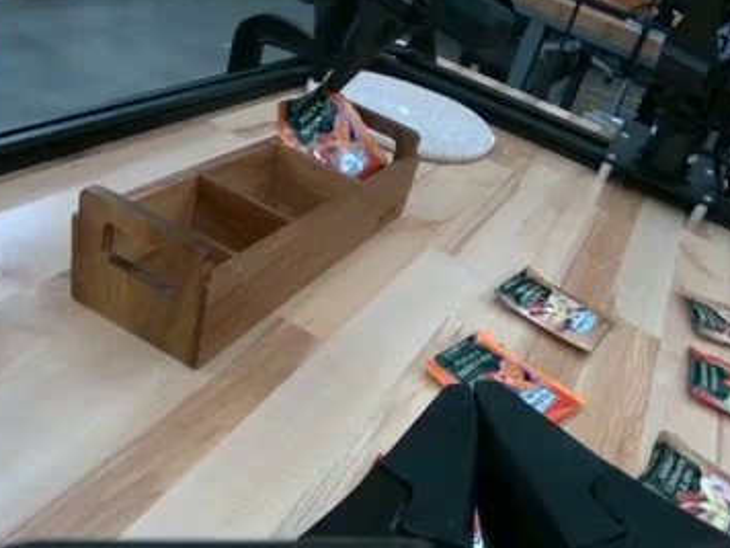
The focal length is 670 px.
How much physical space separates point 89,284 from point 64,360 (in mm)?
43

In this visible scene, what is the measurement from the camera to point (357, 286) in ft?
1.36

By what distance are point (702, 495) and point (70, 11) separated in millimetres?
3505

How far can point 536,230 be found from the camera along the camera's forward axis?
548mm

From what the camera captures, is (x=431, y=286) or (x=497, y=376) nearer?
(x=497, y=376)

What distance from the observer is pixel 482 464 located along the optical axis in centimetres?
8.6

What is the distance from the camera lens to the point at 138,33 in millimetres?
3186

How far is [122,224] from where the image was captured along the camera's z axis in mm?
305

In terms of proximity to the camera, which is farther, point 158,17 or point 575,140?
point 158,17

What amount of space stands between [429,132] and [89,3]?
325.7 centimetres

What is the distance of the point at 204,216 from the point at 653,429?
28.5 centimetres

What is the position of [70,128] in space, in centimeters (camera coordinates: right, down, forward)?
(-19.3, -9.6, 45.8)

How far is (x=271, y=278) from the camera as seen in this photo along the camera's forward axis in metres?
0.35

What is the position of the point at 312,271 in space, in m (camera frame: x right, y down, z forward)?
(-0.030, -0.001, 0.393)

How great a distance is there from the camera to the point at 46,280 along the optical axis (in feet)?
1.15

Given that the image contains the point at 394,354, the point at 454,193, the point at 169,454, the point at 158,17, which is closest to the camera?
the point at 169,454

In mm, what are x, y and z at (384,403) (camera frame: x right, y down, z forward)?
(10, 65, 333)

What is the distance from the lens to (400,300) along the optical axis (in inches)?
16.25

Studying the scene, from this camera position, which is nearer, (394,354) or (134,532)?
(134,532)

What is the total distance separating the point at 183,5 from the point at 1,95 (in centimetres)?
163.6

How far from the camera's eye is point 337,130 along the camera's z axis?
0.46m

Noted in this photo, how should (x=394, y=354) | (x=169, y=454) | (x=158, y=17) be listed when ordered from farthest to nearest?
(x=158, y=17)
(x=394, y=354)
(x=169, y=454)

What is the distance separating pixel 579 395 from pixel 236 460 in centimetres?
20.3
